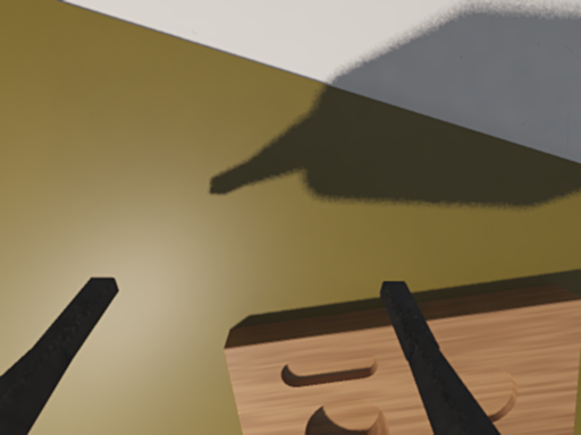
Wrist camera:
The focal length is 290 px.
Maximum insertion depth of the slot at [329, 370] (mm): 6 mm
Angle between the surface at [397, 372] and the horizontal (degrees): 0°
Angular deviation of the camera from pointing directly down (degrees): 13°
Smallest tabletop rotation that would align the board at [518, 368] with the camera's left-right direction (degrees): 8°
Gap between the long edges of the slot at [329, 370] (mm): 17 mm
